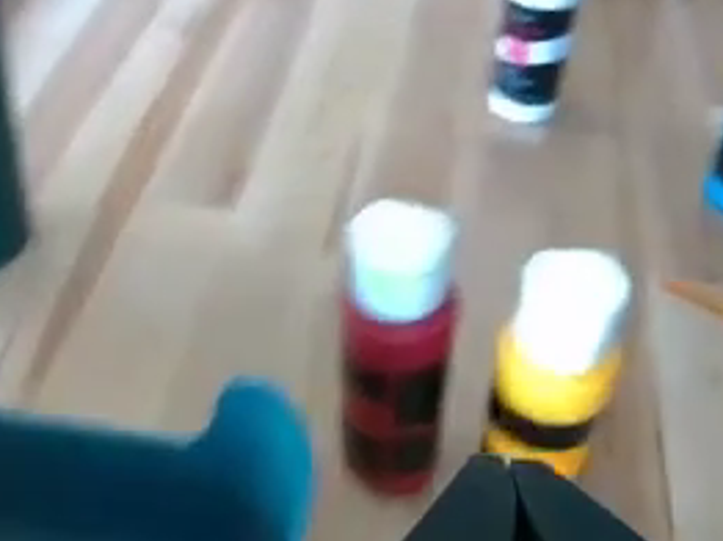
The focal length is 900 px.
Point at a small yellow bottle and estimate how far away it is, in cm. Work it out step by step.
Position in the image: (553, 385)
Opposite edges: (497, 342), (618, 372)
Size in the image = sqrt((618 - 497)^2 + (372 - 342)^2) = 125 px
Real size: about 3.3 cm
Depth = focal length * real size / size in the image = 900 * 3.3 / 125 = 23.8 cm
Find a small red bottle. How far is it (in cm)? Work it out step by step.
Position in the image: (401, 302)
Opposite edges: (343, 346), (451, 346)
Size in the image = 451 - 343 = 108 px
Real size: about 3.0 cm
Depth = focal length * real size / size in the image = 900 * 3.0 / 108 = 25.0 cm
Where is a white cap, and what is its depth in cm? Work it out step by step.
Position in the image: (401, 230)
Opposite edges: (400, 202), (400, 321)
Size in the image = 321 - 202 = 119 px
Real size: about 3.2 cm
Depth = focal length * real size / size in the image = 900 * 3.2 / 119 = 24.2 cm
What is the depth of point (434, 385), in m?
0.263
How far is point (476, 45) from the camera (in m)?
0.508
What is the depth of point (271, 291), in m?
0.360
